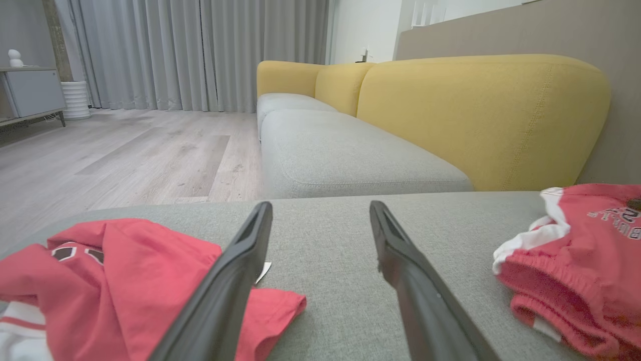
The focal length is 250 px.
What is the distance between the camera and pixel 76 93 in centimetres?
226.1

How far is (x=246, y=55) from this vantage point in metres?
3.165

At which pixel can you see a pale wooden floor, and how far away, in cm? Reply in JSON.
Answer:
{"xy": [125, 150], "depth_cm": 166.6}

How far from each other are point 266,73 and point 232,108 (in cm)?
106.9

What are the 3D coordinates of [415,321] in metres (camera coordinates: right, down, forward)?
(0.025, 0.035, 0.065)

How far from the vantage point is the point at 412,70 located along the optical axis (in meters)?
1.077

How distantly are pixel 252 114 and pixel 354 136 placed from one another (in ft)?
8.836

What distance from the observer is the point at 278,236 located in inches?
11.69

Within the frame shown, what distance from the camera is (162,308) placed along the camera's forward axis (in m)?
0.155

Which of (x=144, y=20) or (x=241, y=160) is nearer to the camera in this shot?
(x=241, y=160)

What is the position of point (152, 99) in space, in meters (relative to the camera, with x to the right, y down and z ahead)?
(-2.173, -1.200, 3.085)

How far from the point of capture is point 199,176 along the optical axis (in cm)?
135.9

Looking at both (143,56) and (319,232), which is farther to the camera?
(143,56)

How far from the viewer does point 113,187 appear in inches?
46.18

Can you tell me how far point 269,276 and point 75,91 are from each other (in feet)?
10.736

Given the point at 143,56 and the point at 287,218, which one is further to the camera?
the point at 143,56

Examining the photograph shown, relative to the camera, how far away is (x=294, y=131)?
92.5cm

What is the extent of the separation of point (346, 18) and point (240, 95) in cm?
166.9
